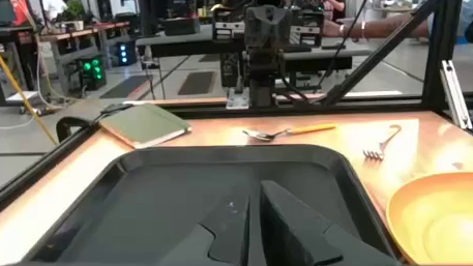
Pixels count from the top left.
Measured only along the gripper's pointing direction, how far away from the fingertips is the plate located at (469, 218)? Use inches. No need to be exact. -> Estimated 9 in.
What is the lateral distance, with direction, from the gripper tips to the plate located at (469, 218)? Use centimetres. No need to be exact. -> About 26 cm to the right.
